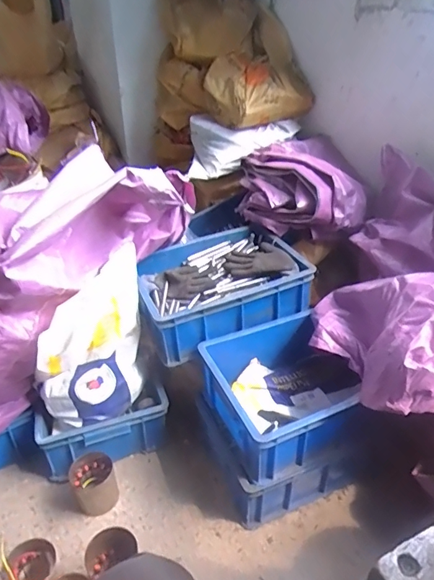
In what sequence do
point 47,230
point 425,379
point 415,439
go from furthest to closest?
point 415,439 > point 47,230 > point 425,379

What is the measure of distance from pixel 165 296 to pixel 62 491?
501 millimetres

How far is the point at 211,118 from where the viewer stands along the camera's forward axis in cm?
143.2

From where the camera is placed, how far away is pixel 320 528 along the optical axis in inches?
36.77

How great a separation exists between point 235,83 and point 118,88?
0.589 m

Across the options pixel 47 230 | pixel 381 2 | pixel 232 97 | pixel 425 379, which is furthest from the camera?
pixel 232 97

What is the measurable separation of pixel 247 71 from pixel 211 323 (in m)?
0.889

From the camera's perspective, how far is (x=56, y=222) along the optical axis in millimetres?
806

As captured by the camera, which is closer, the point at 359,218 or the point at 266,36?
the point at 359,218

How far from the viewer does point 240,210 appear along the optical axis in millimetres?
1276

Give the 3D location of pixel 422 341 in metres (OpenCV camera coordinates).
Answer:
(0.326, 0.082, 0.708)

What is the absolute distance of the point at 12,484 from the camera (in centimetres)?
104.9

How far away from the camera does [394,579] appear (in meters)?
0.454

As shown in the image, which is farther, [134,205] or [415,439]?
[134,205]

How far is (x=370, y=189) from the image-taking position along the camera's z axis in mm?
1239

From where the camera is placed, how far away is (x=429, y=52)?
1083 mm

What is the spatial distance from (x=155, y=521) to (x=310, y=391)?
0.442 m

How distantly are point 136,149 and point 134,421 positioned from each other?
127.0 cm

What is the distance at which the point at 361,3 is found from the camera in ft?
3.930

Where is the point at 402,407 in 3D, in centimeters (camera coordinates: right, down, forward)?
(30.5, 19.3, 73.4)

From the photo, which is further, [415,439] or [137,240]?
[137,240]

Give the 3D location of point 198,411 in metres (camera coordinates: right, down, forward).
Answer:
(-0.042, 0.275, 1.015)

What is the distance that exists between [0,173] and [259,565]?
131.4 cm
